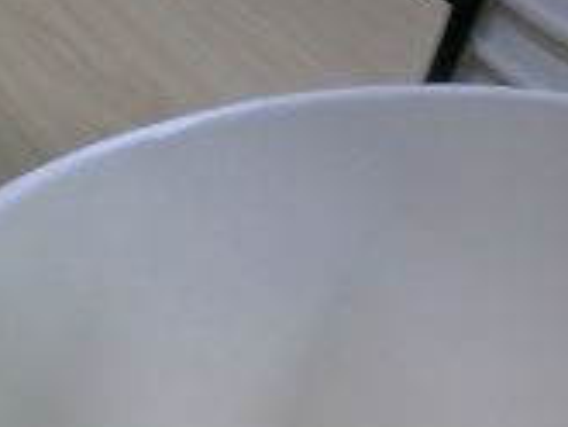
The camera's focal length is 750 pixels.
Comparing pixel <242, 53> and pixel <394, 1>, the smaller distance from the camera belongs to pixel <242, 53>.
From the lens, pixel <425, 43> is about 51 centimeters away.
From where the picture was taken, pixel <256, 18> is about 45 centimeters away.
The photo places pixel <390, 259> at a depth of 8 centimeters.
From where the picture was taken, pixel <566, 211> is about 8 centimeters away.
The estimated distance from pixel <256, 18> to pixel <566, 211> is 39 centimeters.
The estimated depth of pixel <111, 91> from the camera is 32 centimeters.
